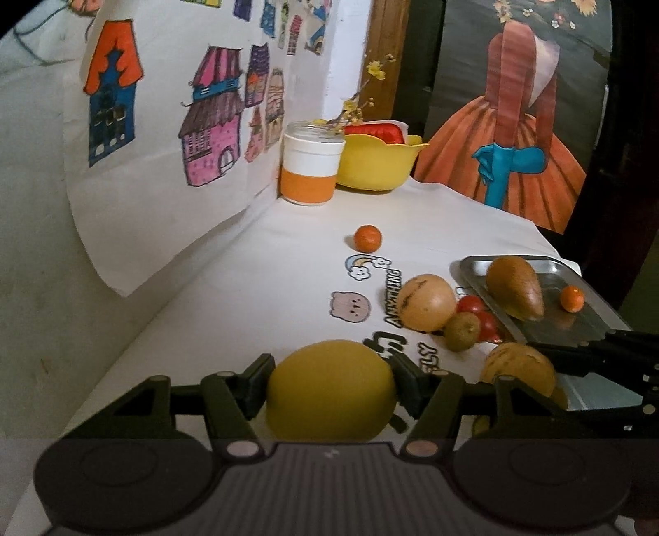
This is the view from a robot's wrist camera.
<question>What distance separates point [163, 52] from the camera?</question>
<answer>12.1 centimetres</answer>
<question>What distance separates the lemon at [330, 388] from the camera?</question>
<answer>12.0 centimetres</answer>
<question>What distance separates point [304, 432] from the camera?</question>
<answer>11.4 centimetres</answer>
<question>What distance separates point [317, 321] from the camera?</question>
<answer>22.6 centimetres</answer>
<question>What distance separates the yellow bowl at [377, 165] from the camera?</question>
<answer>44.0 centimetres</answer>
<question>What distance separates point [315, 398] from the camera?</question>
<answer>11.9 centimetres</answer>
